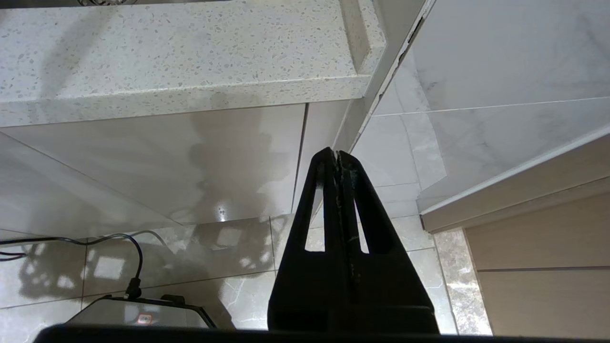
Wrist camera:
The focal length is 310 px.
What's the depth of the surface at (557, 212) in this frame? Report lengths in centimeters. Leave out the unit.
69.1
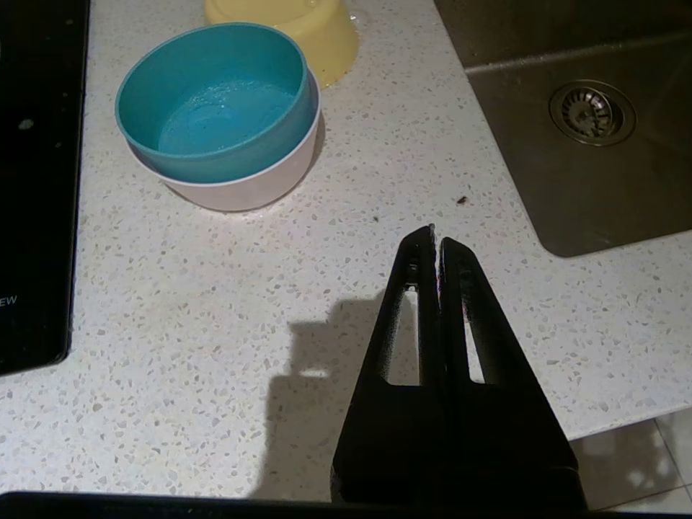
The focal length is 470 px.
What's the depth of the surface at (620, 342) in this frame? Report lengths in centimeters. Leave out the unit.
25.4
